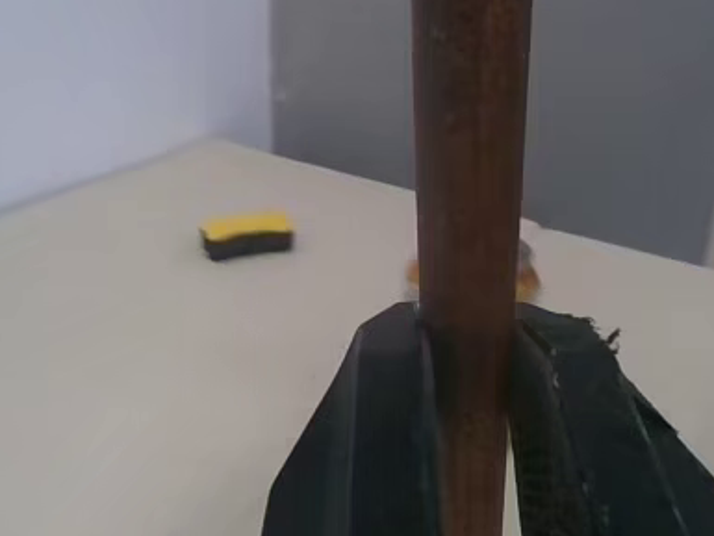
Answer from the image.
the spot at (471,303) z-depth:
8.7 centimeters
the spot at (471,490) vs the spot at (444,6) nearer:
the spot at (444,6)
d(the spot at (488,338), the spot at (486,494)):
2.6 centimeters
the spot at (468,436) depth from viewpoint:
9.6 centimeters
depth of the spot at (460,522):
10.3 centimeters
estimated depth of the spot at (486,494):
10.2 centimeters
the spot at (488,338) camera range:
8.9 centimeters
